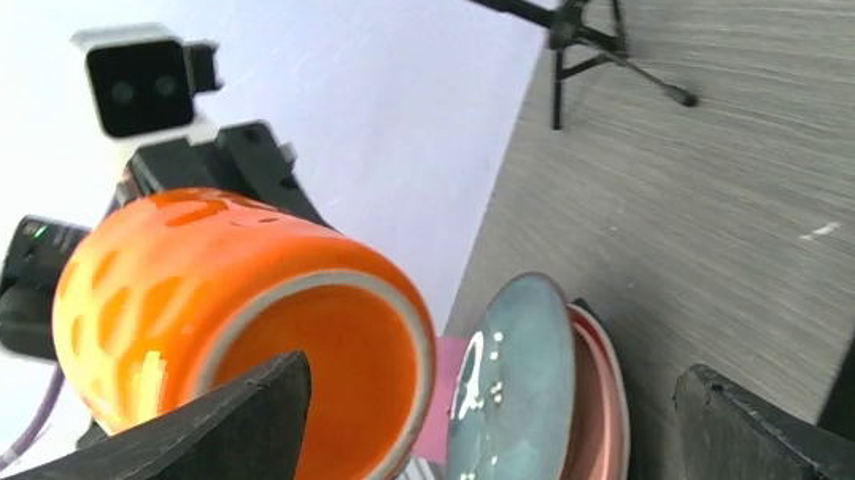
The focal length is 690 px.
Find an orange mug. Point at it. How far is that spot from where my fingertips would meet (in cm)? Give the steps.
Where the fingertips would meet: pixel (488, 369), depth ~ 14.9 cm
Orange mug: pixel (210, 285), depth ~ 16.4 cm
Ahead = object depth - fingertip depth = 16.4 - 14.9 = 1.5 cm
Right of the fingertips ~ -6.7 cm
Down from the fingertips ~ -1.8 cm
Total distance = sqrt(ahead**2 + right**2 + down**2) = sqrt(1.5**2 + (-6.7)**2 + (-1.8)**2) = 7.1 cm
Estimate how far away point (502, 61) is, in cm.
79.8
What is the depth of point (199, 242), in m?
0.180
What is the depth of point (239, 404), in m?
0.111
